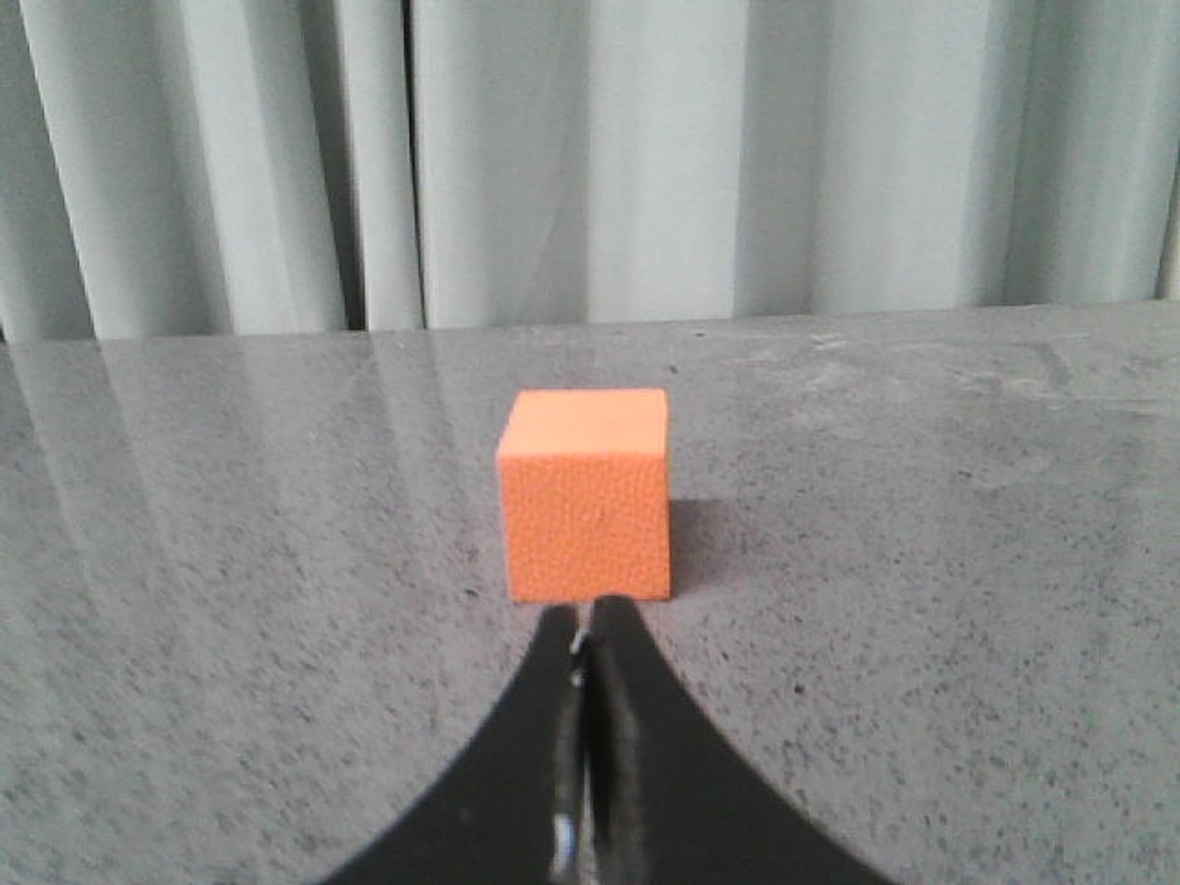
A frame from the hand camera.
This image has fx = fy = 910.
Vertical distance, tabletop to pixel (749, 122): 136 millimetres
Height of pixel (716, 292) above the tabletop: 19 millimetres
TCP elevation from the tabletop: 112 millimetres
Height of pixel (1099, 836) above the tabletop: 0 millimetres
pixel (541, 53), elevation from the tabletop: 187 millimetres
